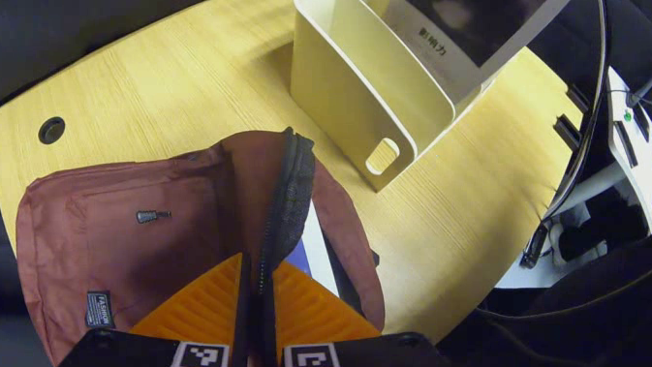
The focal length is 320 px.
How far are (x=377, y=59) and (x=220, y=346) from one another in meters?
0.40

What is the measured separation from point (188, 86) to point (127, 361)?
0.48 m

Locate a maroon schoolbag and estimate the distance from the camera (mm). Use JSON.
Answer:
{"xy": [95, 238], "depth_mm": 259}

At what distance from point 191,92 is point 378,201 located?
1.132ft

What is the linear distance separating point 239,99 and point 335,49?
21.0cm

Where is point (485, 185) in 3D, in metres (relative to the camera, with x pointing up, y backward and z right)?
(-0.015, -0.499, 0.285)

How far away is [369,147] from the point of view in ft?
1.27

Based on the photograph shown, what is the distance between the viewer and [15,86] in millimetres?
313

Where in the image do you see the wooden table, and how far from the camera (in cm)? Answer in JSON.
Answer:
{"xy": [172, 74], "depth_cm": 43.7}

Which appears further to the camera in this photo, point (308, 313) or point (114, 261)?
point (114, 261)

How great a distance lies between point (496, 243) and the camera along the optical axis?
470mm

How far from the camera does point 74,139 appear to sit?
0.36m

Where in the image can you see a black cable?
(595,103)

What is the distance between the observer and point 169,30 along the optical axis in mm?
462

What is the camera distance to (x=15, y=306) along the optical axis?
0.34 m

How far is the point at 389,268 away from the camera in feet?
1.37

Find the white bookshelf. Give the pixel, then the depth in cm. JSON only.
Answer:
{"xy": [337, 83], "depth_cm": 34.4}

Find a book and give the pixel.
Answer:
(313, 253)

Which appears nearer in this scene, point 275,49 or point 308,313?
point 308,313

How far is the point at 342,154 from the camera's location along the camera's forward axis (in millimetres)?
455

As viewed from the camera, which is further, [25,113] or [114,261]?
[25,113]

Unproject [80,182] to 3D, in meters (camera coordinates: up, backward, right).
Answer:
(-0.009, -0.261, -0.262)
